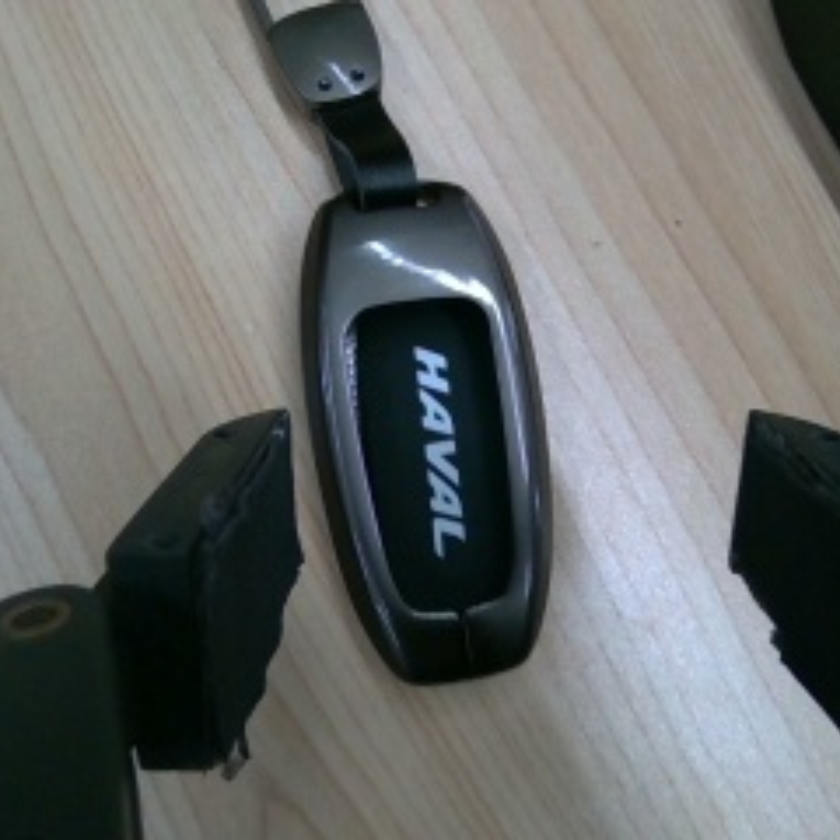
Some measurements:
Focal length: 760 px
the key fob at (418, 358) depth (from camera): 13.4 cm.
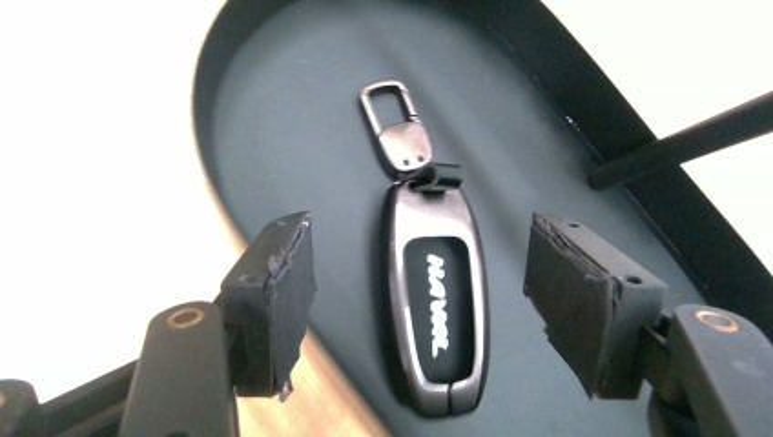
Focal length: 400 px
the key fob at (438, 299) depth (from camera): 14.6 cm.
